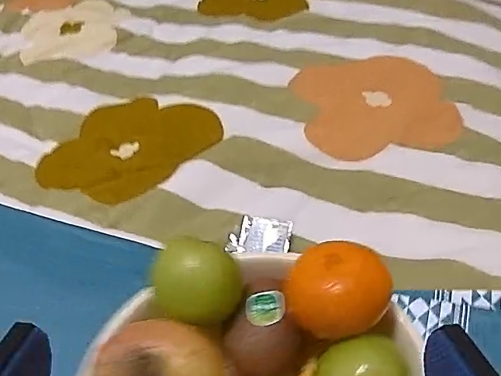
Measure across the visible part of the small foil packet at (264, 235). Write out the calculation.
Real span ≈ 7.7 cm
Endpoints: (229, 234), (291, 237)
Span in the image = √((291 - 229)² + (237 - 234)²) = 62 px
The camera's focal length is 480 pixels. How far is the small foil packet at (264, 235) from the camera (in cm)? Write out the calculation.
Depth = focal length × real span / span in the image = 480 × 7.7 / 62 = 59.6 cm
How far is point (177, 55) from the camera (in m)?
0.904
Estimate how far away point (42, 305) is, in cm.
33.0
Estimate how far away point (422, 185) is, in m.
0.620
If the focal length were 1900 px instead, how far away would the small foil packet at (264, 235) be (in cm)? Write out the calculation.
Depth = focal length × real span / span in the image = 1900 × 7.7 / 62 = 236.0 cm
